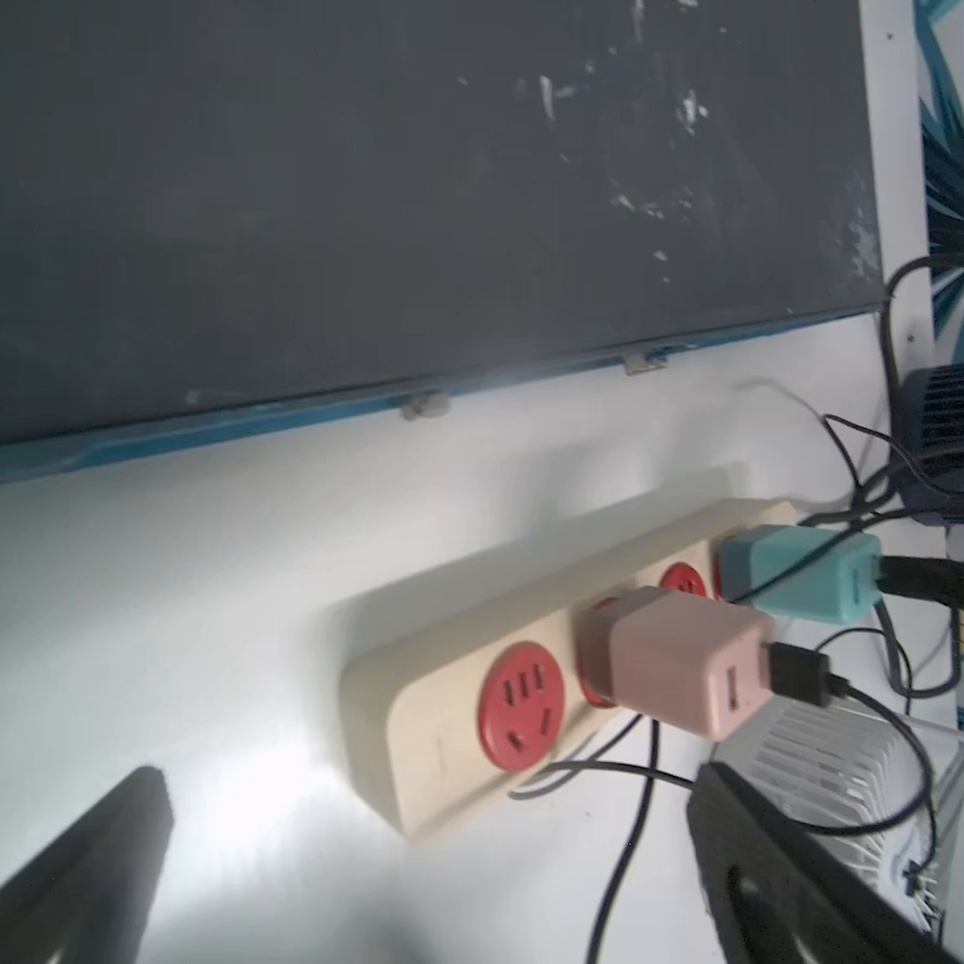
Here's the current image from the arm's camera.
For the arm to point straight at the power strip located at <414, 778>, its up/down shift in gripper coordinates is 5 centimeters down.
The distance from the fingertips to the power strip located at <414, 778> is 6 centimeters.
